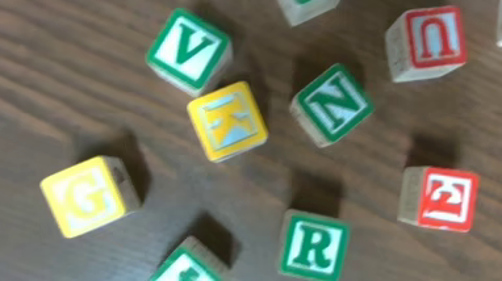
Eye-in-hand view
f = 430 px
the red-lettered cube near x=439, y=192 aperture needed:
4 centimeters
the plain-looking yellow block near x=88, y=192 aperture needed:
4 centimeters
